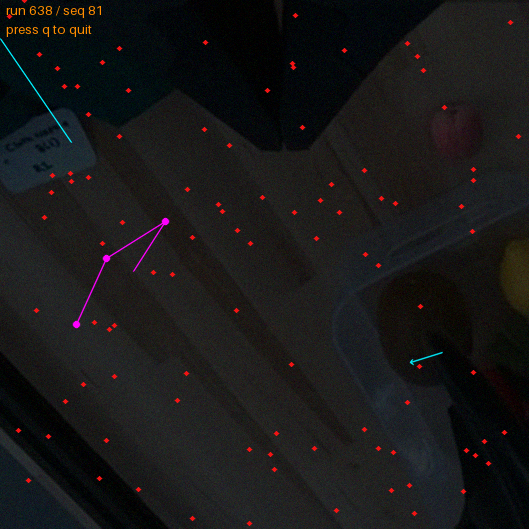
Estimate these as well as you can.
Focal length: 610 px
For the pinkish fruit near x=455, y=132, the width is 3 cm.
